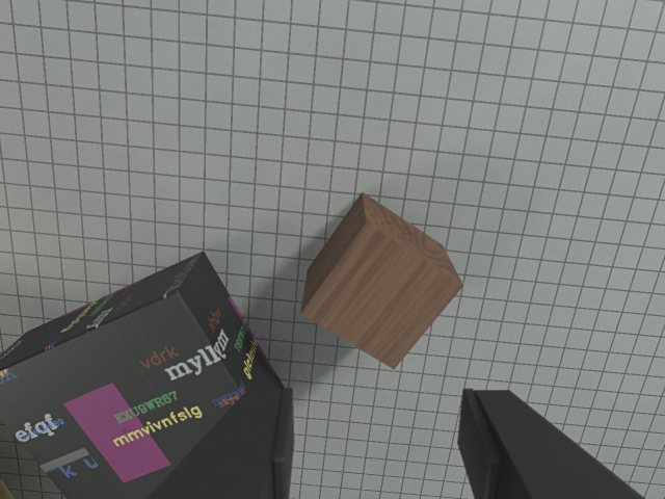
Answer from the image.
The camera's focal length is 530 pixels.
(1) Range to the cube near (x=378, y=282)? [inches] Roughly is fine. Spell it out.
Solution: Seven inches
(2) So is the box near (x=131, y=382) further from the camera than 3 inches, would you say? Yes or no?
Solution: Yes
(3) For this image, determine the depth of the spot at pixel (x=576, y=82). [inches] Roughly is fine. Spell it out.
Solution: Seven inches
(4) the spot at pixel (x=198, y=33) further than 10 inches from cam
Yes or no?
Solution: No
(5) Can you tell how far the spot at pixel (x=287, y=266) is from the camera? [inches] Roughly is fine. Spell it out.
Solution: Eight inches
(6) If I'm looking through this camera, how far away is the spot at pixel (x=137, y=54)? [inches] Roughly is fine. Spell it out.
Solution: Seven inches
(7) Tell me the distance from the viewpoint to the spot at pixel (x=596, y=143). [inches] Roughly is fine. Spell it out.
Solution: Eight inches
(8) Not the pixel distance, the real one: how far is the cube near (x=378, y=282) from the box near (x=131, y=382)? [inches] Roughly is fine. Spell it out.
Solution: Four inches
